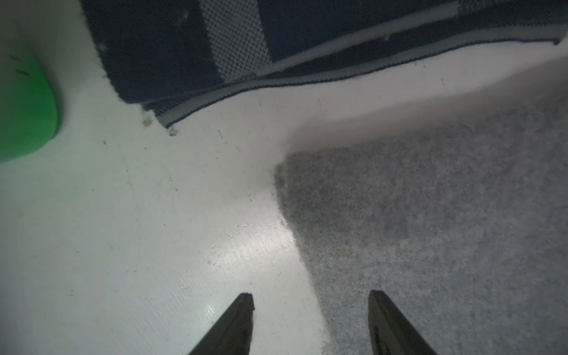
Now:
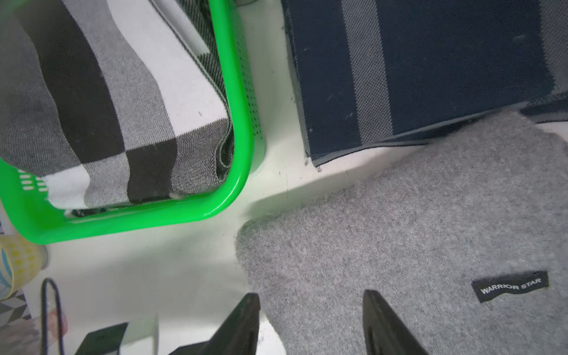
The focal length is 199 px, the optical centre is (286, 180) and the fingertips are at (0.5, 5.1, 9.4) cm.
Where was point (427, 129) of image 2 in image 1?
[331, 52]
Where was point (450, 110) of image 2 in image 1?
[355, 9]
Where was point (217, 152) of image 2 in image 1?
out of view
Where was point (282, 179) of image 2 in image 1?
[112, 153]
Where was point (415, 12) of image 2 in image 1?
out of view
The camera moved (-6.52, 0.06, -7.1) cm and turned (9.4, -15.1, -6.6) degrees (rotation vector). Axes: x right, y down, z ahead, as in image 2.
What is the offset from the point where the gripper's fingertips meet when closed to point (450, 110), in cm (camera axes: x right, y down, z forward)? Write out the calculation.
Match in image 1: (355, 9)
Lens distortion: small
Without the rotation = (355, 9) rotated by (-9.4, 15.1, 6.6) degrees = (427, 52)
Disparity in y = 52 - 110 = -58 px
Pixels from centre = 52 - 180 = -128 px
Depth = (focal length * move down - pixels from centre * move ahead) / disparity = (199 * 0.06 - (-128) * (-7.1)) / (-58) = (11.94 - 908.8) / (-58) = -896.86 / (-58) = 15.5 cm
Right of the camera ~ 12.8 cm
Down from the camera ~ -5.1 cm
From the fingertips = (right, down, depth) - fingertips = (12.8, -5.1, 15.5) - (0.5, 5.1, 9.4) = (12.3, -10.2, 6.1) cm
Between the fingers? no
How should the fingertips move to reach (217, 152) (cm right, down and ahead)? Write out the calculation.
Match in image 1: out of view, so can't triangulate
Depth ~ 17.5 cm
Right of the camera ~ -6.1 cm
Down from the camera ~ -2.3 cm
From the fingertips = (right, down, depth) - fingertips = (-6.1, -2.3, 17.5) - (0.5, 5.1, 9.4) = (-6.6, -7.4, 8.1) cm
Between the fingers? no
